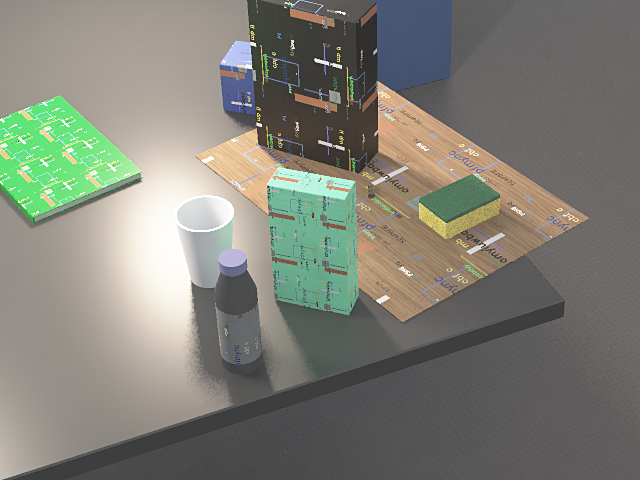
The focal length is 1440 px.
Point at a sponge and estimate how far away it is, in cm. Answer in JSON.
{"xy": [459, 206], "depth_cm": 175.7}
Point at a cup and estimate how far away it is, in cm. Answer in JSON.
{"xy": [204, 236], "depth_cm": 164.4}
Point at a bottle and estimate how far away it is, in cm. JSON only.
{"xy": [237, 314], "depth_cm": 153.3}
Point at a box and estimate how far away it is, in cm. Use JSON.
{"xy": [313, 240], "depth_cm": 160.4}
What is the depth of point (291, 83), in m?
1.837
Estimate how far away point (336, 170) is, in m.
1.879
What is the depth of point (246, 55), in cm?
196.7
